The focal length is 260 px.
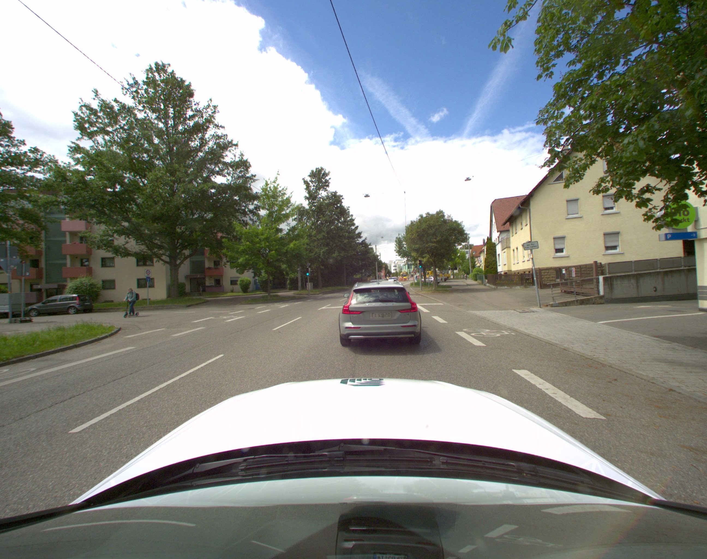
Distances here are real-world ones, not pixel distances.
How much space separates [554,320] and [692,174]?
5249 mm

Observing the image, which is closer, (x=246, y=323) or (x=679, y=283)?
(x=246, y=323)

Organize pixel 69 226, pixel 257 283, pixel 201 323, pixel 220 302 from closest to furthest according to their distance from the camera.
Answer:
pixel 201 323 → pixel 220 302 → pixel 69 226 → pixel 257 283

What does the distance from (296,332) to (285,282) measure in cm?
4722

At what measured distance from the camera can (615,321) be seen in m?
7.90

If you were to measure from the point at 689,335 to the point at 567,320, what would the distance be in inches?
103

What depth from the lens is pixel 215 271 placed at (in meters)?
39.5

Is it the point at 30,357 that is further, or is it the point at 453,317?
the point at 453,317

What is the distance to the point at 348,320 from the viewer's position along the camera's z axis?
18.2 ft

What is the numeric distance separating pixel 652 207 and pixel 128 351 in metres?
12.8

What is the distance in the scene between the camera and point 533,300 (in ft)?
45.7

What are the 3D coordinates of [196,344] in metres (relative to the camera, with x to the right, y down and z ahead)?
(-4.53, 1.83, 7.41)

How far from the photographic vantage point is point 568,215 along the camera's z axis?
21469 mm

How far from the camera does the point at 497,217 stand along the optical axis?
4012 centimetres

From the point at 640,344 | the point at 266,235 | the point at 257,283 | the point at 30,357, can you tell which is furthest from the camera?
the point at 257,283

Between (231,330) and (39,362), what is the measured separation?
432cm

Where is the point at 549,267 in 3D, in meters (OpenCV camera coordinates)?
(15.79, -0.89, 21.87)

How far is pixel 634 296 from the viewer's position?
12.5 meters

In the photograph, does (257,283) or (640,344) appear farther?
(257,283)

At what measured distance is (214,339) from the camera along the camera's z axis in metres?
7.96

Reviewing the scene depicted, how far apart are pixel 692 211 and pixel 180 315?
23.3 metres

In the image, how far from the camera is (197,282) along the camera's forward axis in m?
39.5

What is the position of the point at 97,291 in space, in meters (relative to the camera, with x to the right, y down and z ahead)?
(-29.66, 1.53, 30.11)
